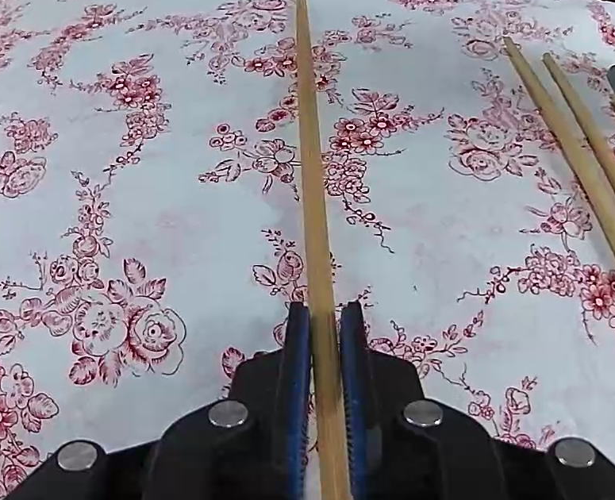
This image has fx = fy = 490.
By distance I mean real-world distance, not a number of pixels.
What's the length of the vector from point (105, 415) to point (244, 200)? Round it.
It's about 8 cm.
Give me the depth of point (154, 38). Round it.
The depth is 21 cm.
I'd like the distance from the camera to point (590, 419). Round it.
Roughly 12 cm from the viewpoint.
